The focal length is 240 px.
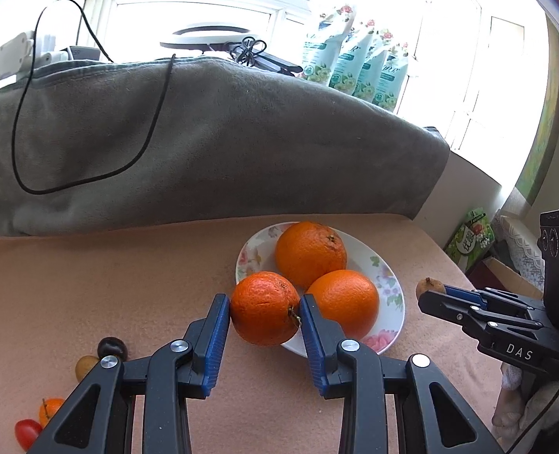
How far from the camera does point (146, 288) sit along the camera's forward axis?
0.643ft

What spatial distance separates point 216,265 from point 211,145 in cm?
12.2

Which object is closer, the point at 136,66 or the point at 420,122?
the point at 136,66

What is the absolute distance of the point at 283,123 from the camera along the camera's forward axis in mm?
234

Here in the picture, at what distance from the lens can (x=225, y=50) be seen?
351mm

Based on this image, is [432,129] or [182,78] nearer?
[182,78]

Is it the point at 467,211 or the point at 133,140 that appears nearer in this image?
the point at 133,140

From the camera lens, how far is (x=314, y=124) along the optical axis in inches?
9.92

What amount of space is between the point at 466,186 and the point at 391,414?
63.4 centimetres

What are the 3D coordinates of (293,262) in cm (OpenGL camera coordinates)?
(1.3, -3.2, -21.9)

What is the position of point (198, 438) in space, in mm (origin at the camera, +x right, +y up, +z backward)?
(-53, -144, -109)

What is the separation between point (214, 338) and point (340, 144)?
27.1 centimetres

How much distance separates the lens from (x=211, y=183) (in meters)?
0.239

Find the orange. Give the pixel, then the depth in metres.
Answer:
(264, 309), 0.110 metres

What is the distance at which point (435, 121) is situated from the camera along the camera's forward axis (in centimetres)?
135.2

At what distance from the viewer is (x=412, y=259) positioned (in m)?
0.344

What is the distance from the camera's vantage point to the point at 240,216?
0.297m

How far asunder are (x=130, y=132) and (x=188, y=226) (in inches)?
5.06
